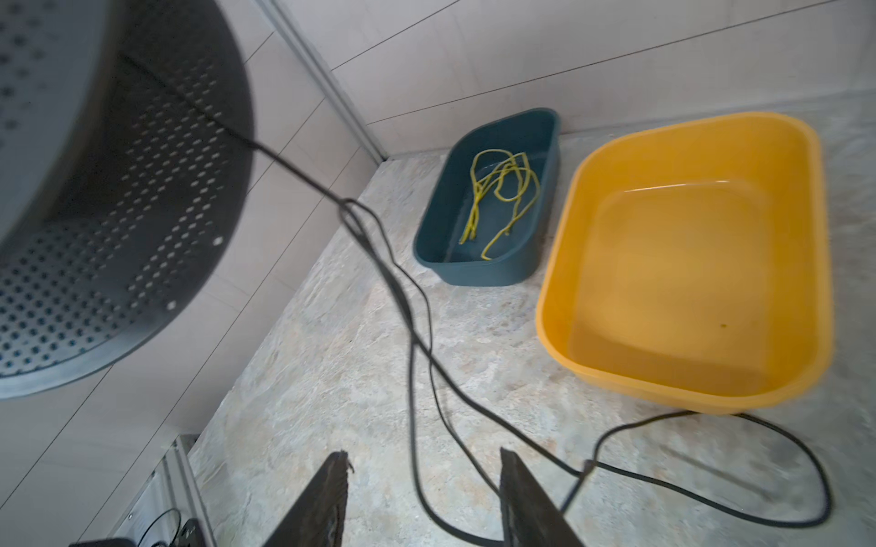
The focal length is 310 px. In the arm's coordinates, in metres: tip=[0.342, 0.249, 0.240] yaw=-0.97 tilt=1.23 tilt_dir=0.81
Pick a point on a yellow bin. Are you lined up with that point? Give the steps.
Yellow bin: at (682, 312)
Where the gripper would land if it went straight down: (564, 531)
Error right in the image ≈ 0.143 m
Error up in the image ≈ 0.137 m
Image right, in the arm's axes = (cos(yaw), sin(yaw)) = (cos(-0.97), sin(-0.97)) = (0.565, -0.825)
Image up, in the arm's axes = (-sin(yaw), cos(yaw)) = (0.825, 0.565)
Move = error right × image right + error up × image up = 0.143 × (0.565, -0.825) + 0.137 × (0.825, 0.565) = (0.194, -0.041) m
Target = tip + move = (0.342, 0.249) + (0.194, -0.041) = (0.536, 0.208) m
Length of the move = √(0.194² + (-0.041)²) = 0.198 m
Lined up (within 0.02 m)? 0.198 ≥ 0.02, so no
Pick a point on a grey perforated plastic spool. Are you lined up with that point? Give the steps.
Grey perforated plastic spool: at (120, 257)
Where the gripper would land if it went straight down: (564, 531)
Error right in the image ≈ -0.085 m
Error up in the image ≈ 0.064 m
Image right, in the arm's axes = (cos(yaw), sin(yaw)) = (cos(-0.97), sin(-0.97)) = (0.565, -0.825)
Image up, in the arm's axes = (-sin(yaw), cos(yaw)) = (0.825, 0.565)
Move = error right × image right + error up × image up = -0.085 × (0.565, -0.825) + 0.064 × (0.825, 0.565) = (0.005, 0.106) m
Target = tip + move = (0.342, 0.249) + (0.005, 0.106) = (0.347, 0.355) m
Length of the move = √(0.005² + 0.106²) = 0.106 m
Lined up (within 0.02 m)? 0.106 ≥ 0.02, so no
